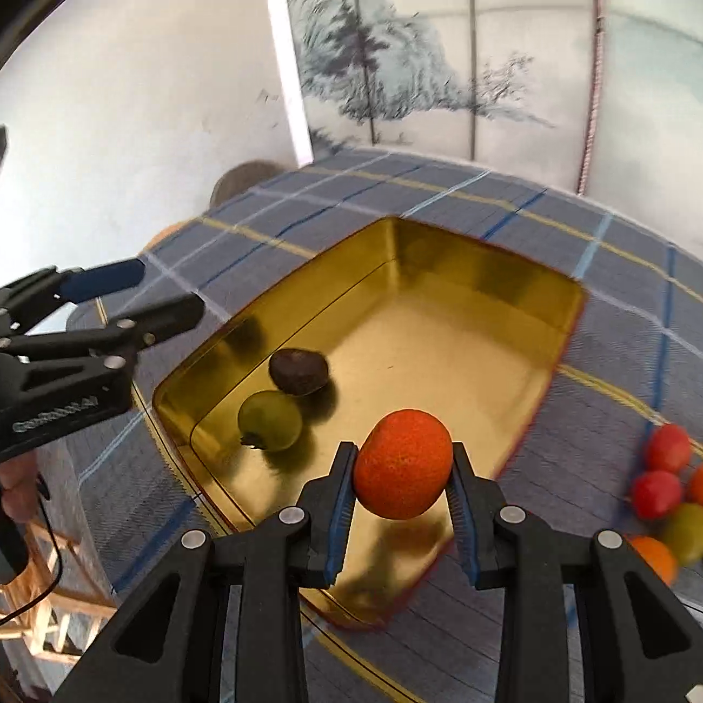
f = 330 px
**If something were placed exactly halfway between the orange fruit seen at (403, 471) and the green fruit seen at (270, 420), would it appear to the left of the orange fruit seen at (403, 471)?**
yes

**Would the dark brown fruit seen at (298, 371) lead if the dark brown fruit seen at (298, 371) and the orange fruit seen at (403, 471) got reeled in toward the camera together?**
no

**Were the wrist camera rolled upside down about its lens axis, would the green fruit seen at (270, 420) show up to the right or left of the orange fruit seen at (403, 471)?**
right

